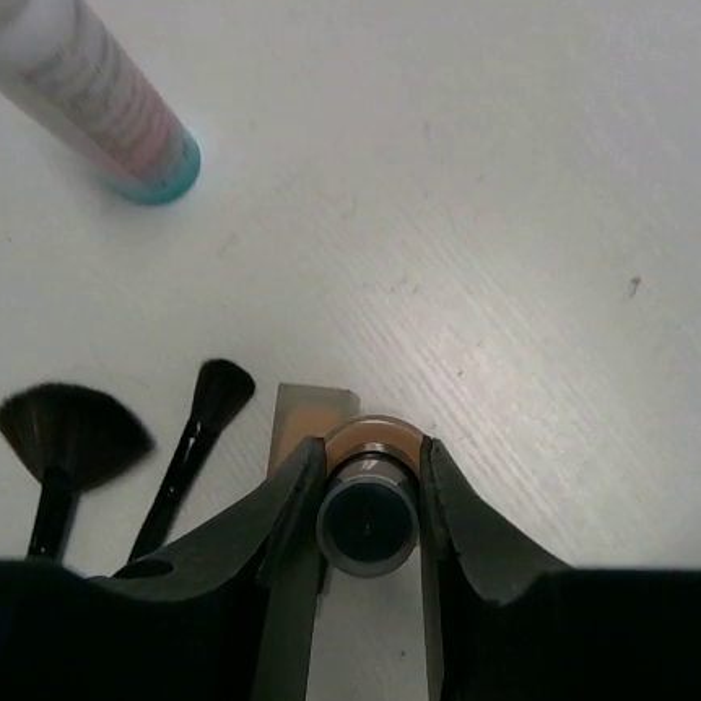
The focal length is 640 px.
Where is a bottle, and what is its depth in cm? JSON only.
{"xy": [31, 38], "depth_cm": 20.1}
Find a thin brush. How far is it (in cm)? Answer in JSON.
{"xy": [70, 433], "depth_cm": 28.9}
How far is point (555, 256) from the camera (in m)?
0.300
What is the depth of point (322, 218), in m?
0.309
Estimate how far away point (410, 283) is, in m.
0.303
